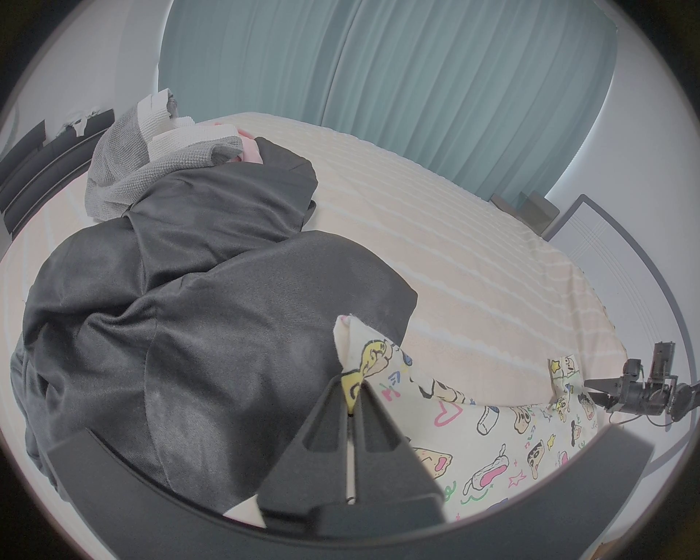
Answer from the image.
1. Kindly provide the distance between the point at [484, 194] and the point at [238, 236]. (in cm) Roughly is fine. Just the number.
160
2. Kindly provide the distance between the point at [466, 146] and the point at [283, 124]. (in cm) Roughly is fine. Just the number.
110
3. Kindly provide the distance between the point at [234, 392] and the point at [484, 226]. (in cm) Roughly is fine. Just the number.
71
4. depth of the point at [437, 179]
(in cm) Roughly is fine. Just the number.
72
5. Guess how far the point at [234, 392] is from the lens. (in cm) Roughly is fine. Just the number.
7
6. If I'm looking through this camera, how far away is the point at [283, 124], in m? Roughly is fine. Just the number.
0.65
